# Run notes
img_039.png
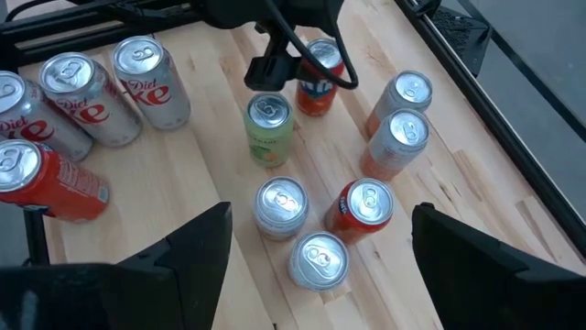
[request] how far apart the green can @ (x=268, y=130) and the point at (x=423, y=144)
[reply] Around 19.9 cm
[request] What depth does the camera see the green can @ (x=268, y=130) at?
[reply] Around 37.1 cm
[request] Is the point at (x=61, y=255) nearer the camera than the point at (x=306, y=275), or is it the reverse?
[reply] The point at (x=306, y=275)
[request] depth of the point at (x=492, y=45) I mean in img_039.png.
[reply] Around 190.0 cm
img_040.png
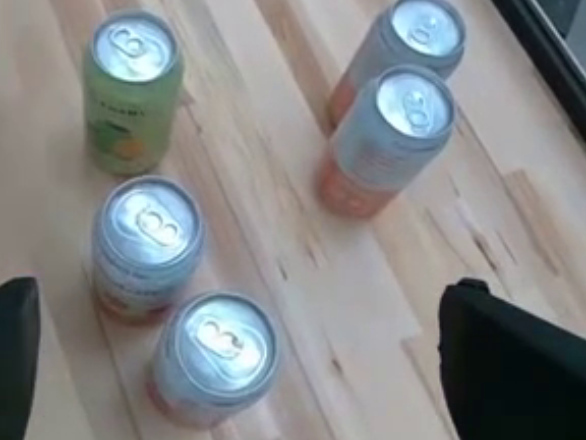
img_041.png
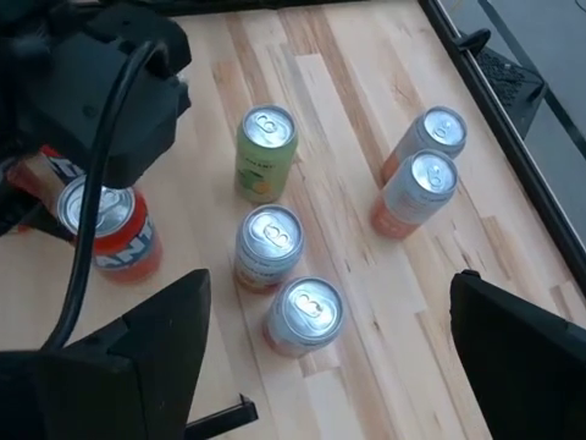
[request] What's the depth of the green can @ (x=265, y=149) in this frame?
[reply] Around 40.5 cm
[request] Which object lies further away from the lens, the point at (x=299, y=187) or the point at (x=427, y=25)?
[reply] The point at (x=427, y=25)
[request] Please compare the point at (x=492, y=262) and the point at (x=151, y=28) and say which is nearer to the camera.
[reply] The point at (x=151, y=28)
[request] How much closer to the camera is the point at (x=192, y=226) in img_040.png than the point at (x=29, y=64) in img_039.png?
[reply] 14.4 cm
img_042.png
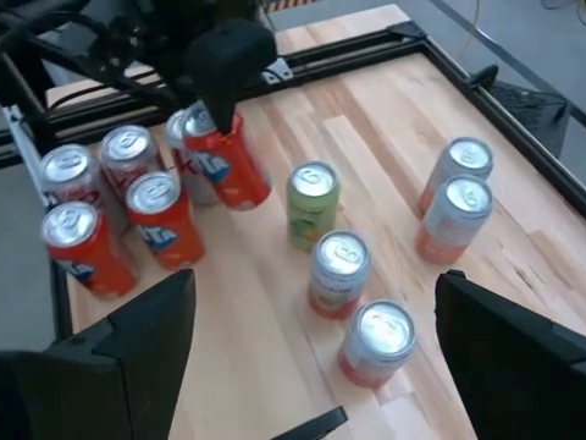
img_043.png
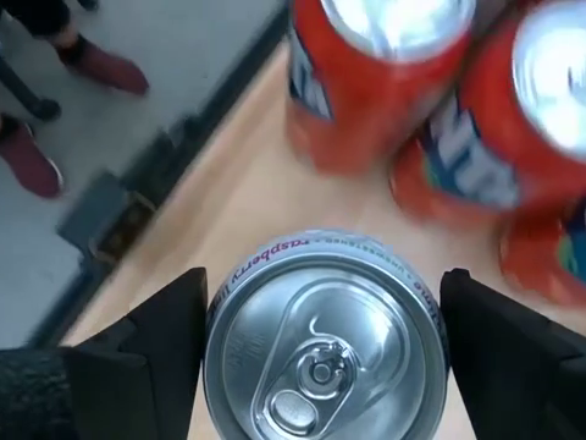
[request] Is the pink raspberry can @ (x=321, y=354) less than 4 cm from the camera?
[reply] Nope
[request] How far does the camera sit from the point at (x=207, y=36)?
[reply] Around 126.1 cm
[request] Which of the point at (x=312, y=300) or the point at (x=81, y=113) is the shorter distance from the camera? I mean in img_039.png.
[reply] The point at (x=81, y=113)
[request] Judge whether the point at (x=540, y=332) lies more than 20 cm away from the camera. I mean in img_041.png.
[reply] Nope
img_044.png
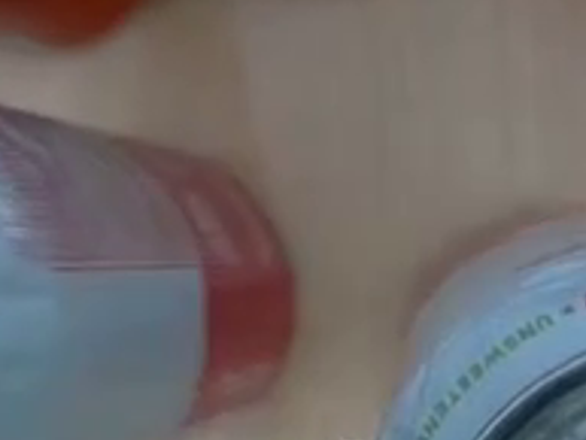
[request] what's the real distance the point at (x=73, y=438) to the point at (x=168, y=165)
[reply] Around 7.1 cm
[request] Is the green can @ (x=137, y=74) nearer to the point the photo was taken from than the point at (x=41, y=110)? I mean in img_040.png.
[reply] Yep
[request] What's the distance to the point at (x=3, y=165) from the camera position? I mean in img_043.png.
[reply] Around 113.0 cm
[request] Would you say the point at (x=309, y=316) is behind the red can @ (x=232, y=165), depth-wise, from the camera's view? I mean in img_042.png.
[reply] Yep
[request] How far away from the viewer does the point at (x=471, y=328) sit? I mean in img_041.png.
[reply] Around 9.3 cm
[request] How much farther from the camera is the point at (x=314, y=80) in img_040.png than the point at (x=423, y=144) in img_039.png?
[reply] 19.4 cm
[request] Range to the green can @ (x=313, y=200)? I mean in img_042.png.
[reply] Around 47.1 cm
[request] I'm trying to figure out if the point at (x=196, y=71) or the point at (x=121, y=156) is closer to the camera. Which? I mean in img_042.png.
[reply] The point at (x=196, y=71)
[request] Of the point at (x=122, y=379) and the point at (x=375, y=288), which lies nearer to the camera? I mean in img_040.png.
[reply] The point at (x=122, y=379)
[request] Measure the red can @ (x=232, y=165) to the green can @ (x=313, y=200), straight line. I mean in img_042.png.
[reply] Around 11.1 cm
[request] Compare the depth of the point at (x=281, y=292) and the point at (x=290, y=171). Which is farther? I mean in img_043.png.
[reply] The point at (x=290, y=171)
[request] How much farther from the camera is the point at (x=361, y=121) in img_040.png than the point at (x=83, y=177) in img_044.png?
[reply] 28.7 cm
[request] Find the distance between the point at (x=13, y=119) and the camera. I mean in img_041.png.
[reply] Around 18.8 cm
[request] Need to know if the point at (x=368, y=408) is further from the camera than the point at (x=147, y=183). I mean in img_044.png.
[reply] Yep
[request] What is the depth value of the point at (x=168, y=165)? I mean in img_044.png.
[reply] Around 20.2 cm
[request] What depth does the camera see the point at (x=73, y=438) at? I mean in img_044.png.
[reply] Around 14.4 cm
